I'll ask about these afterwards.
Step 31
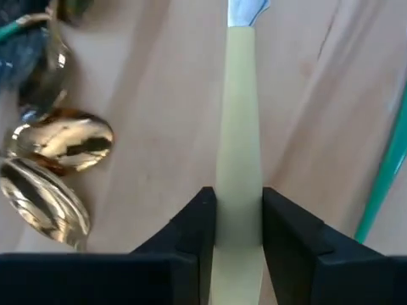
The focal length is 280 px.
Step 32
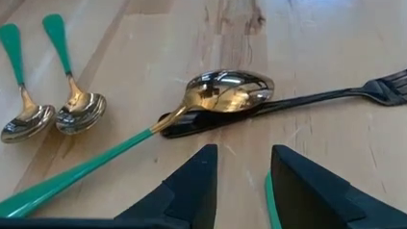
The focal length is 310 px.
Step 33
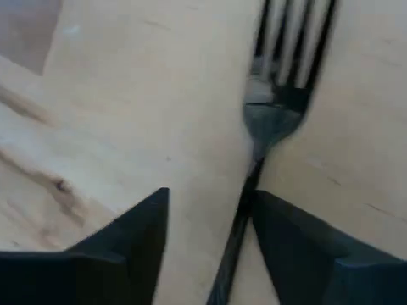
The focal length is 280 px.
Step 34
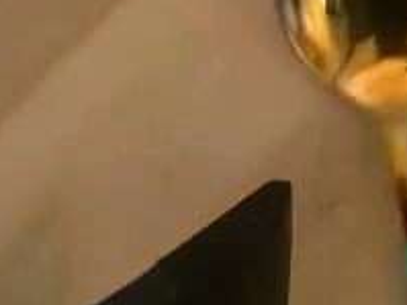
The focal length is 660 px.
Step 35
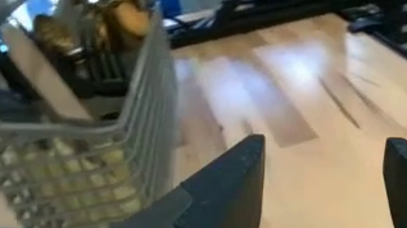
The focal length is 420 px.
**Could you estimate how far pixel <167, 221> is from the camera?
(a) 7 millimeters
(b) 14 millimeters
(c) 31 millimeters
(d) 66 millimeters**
d

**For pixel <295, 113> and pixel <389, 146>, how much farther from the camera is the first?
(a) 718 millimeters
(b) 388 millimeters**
b

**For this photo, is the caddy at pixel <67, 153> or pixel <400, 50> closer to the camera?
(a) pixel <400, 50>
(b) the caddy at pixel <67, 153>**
b

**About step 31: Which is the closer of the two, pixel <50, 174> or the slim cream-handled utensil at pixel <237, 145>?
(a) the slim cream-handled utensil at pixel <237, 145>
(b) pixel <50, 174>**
a

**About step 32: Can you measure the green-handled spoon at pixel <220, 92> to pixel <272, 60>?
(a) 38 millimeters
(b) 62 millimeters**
b

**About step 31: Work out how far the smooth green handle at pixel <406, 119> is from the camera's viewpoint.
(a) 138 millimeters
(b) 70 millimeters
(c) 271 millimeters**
a

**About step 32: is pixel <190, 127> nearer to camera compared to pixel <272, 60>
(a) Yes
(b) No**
a

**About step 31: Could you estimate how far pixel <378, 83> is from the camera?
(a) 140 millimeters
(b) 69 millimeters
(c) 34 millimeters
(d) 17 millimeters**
a

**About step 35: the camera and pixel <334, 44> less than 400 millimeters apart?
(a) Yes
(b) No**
b

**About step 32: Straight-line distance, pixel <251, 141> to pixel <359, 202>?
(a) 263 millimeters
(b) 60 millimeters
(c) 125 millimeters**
c

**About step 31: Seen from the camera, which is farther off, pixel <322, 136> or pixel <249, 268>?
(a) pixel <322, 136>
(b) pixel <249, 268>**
a

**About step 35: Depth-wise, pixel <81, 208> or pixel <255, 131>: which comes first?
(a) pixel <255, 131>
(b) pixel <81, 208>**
b

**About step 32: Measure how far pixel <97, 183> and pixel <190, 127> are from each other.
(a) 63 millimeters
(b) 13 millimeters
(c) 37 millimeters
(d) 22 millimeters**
a

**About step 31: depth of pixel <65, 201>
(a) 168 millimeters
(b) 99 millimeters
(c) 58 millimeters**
a

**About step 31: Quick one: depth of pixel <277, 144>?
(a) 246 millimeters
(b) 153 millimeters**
b

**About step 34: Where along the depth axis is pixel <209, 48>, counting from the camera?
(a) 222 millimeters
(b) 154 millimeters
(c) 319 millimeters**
b

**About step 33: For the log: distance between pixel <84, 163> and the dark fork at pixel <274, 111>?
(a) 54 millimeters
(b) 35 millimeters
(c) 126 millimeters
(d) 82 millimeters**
d

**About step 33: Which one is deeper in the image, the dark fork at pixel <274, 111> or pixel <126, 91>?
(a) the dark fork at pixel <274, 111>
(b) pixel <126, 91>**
b

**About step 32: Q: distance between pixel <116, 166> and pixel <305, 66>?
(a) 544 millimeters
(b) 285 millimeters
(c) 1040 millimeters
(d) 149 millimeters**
d

